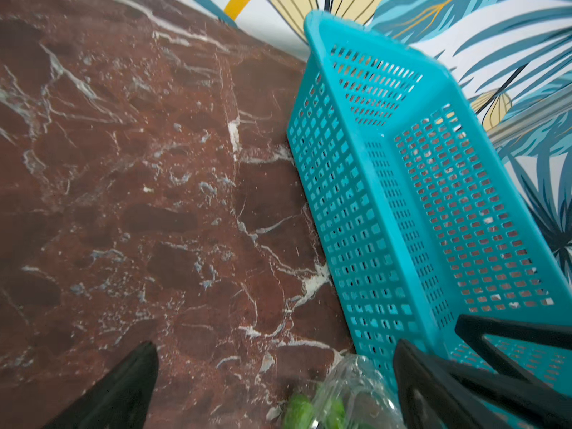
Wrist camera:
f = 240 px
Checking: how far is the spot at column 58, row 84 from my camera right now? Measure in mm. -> Somewhere near 180 millimetres.
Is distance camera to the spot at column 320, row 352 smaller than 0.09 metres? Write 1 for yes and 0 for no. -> 0
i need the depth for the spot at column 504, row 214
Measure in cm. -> The spot at column 504, row 214 sits about 30.5 centimetres away.
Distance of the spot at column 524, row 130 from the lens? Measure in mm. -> Looks like 604 millimetres.
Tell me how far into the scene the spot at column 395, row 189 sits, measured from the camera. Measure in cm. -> The camera is 36.4 centimetres from the spot at column 395, row 189.
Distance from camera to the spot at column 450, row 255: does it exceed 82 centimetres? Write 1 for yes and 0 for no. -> 0
